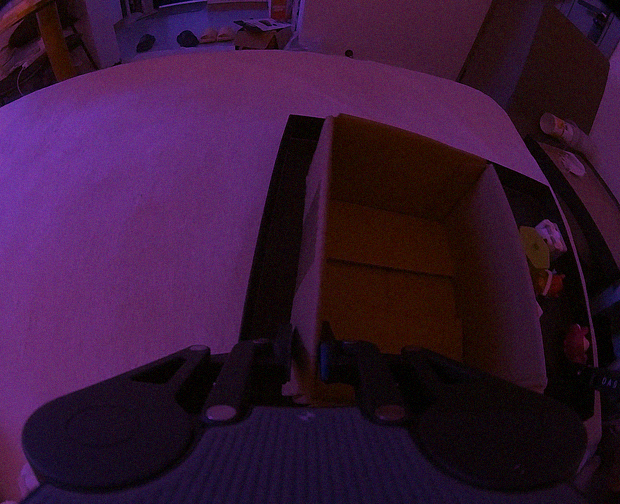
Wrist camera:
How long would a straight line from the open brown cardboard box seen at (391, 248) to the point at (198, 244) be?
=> It comes to 168 mm.
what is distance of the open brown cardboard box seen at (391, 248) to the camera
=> About 243 mm.
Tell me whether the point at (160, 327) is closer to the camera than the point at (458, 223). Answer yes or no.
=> yes
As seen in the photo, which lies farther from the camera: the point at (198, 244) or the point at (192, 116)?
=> Looks like the point at (192, 116).
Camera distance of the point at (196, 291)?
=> I'd estimate 219 mm.
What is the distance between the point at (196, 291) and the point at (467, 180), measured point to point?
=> Around 248 mm.
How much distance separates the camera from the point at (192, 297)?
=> Somewhere near 217 mm.
